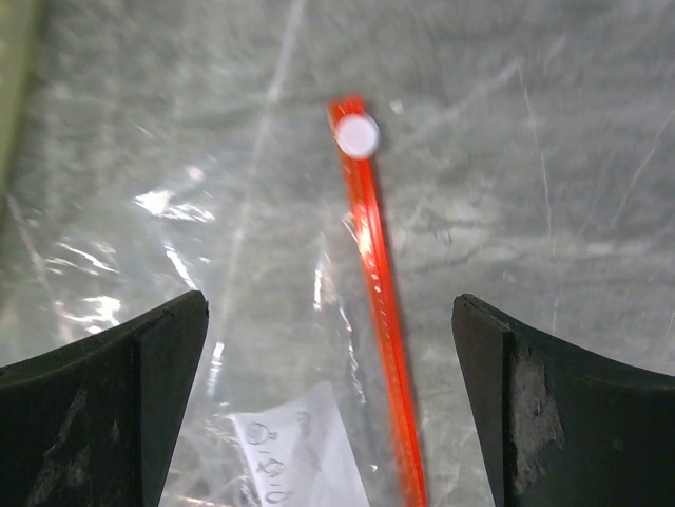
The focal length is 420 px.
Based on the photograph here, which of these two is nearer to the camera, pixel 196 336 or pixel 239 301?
pixel 196 336

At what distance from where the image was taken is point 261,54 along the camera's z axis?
0.164 m

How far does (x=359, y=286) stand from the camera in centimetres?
20.1

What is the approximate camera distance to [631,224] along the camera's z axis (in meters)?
0.162

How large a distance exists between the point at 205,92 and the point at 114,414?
0.441ft

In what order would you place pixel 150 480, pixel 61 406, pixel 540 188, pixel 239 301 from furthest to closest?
pixel 239 301, pixel 540 188, pixel 150 480, pixel 61 406

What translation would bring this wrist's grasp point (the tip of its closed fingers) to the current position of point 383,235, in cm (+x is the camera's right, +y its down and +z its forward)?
(2.0, -2.4, 3.7)

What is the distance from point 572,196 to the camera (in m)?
0.162

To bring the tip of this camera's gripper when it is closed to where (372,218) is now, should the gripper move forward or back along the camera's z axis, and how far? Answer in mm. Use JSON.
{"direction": "forward", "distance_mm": 33}

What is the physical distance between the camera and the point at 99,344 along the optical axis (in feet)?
0.326

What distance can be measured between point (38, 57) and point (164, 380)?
0.167 m

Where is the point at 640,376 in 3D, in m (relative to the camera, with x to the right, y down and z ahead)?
(0.049, 0.021, 0.068)

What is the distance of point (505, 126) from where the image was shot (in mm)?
156

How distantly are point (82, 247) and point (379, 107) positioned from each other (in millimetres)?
180

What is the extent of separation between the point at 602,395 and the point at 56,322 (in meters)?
0.299

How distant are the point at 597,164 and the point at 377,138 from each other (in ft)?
0.277

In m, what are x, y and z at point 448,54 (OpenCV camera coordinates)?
(0.038, -0.071, 0.150)

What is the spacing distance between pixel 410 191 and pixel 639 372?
0.115 meters

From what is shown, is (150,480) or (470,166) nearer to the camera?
(150,480)

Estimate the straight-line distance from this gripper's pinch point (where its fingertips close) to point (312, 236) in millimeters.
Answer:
52

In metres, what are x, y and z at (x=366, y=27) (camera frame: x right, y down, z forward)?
(0.008, -0.082, 0.152)

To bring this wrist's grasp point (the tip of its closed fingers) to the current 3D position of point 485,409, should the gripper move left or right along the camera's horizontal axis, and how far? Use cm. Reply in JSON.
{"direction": "right", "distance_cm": 4.2}

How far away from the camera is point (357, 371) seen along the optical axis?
22.4 centimetres

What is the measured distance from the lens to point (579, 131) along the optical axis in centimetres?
15.2

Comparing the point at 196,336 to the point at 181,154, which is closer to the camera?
the point at 196,336

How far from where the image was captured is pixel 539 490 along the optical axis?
85mm

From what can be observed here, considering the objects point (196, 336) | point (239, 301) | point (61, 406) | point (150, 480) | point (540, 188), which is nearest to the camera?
point (61, 406)
